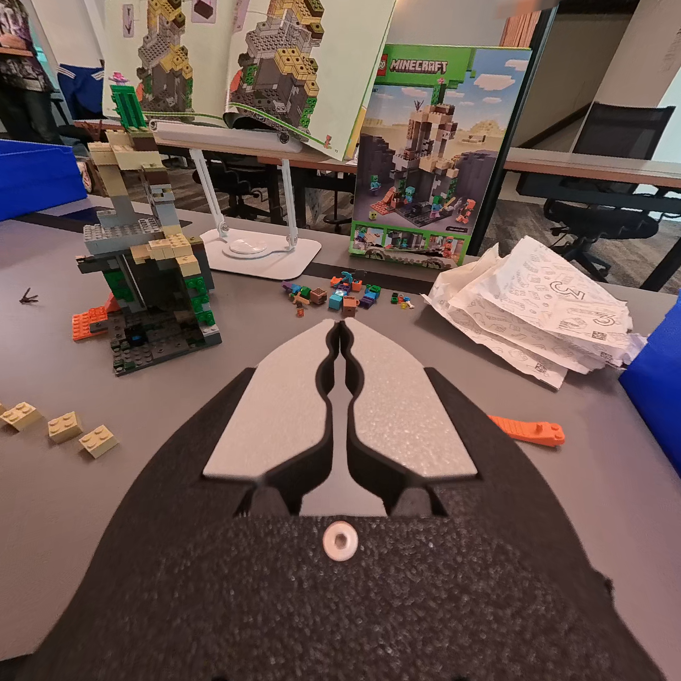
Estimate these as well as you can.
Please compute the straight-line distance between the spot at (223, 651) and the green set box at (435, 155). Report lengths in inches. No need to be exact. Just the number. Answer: 19
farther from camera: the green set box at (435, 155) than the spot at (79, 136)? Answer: no
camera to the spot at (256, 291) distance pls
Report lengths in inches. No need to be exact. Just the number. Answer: 16
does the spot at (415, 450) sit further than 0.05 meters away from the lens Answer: yes
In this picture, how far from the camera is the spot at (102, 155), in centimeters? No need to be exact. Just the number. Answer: 25
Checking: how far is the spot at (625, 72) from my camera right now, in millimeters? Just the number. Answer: 3531
